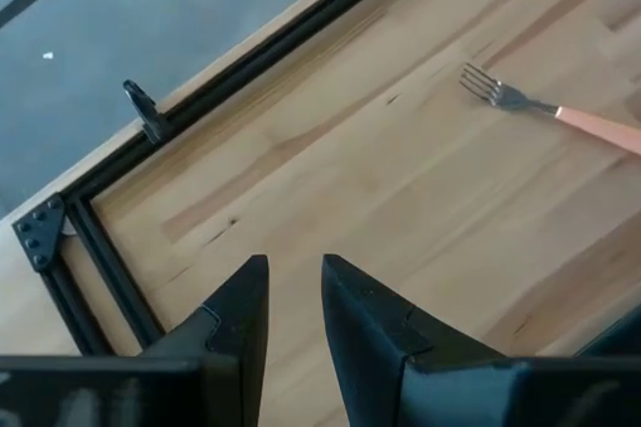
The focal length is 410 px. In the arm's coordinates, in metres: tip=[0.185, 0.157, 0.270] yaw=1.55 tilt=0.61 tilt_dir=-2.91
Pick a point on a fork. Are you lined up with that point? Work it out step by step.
Fork: at (639, 141)
Going straight down, the gripper lands at: (326, 296)
Offset right in the image ≈ 0.278 m
Offset up in the image ≈ 0.131 m
Image right, in the arm's axes = (cos(yaw), sin(yaw)) = (cos(1.55), sin(1.55)) = (0.021, 1.000)
Image up, in the arm's axes = (-sin(yaw), cos(yaw)) = (-1.000, 0.021)
Move = offset right × image right + offset up × image up = 0.278 × (0.021, 1.000) + 0.131 × (-1.000, 0.021) = (-0.125, 0.281) m
New position = tip + move = (0.185, 0.157) + (-0.125, 0.281) = (0.060, 0.438) m
Length of the move = √((-0.125)² + 0.281²) = 0.308 m
Lined up (within 0.02 m)? 0.308 ≥ 0.02, so no
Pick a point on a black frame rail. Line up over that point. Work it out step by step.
Black frame rail: at (67, 207)
Going straight down, the gripper lands at: (326, 296)
Offset right in the image ≈ -0.262 m
Offset up in the image ≈ 0.091 m
Image right, in the arm's axes = (cos(yaw), sin(yaw)) = (cos(1.55), sin(1.55)) = (0.021, 1.000)
Image up, in the arm's axes = (-sin(yaw), cos(yaw)) = (-1.000, 0.021)
Move = offset right × image right + offset up × image up = -0.262 × (0.021, 1.000) + 0.091 × (-1.000, 0.021) = (-0.097, -0.260) m
New position = tip + move = (0.185, 0.157) + (-0.097, -0.260) = (0.088, -0.103) m
Length of the move = √((-0.097)² + (-0.260)²) = 0.278 m
Lined up before moving (within 0.02 m)? 0.278 ≥ 0.02, so no
